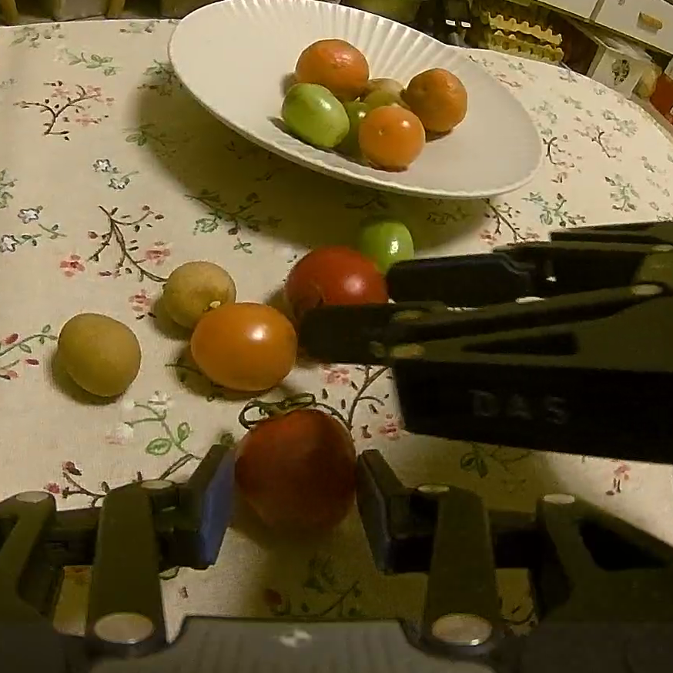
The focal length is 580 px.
Give me the range from the camera to the orange tomato @ (242, 346). In centimetres, please. Answer in JSON.
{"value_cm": 18.5}
Edge to edge, how wide is the kiwi (centimetres)? Answer in JSON.
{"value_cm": 2.8}
I'm wondering how far the kiwi @ (98, 354) is from the orange tomato @ (242, 346). In centimetres, please. Answer in JSON.
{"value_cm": 4.6}
Depth estimate for the stemmed red tomato @ (297, 469), please. In centimetres, please. Answer in JSON.
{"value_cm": 14.4}
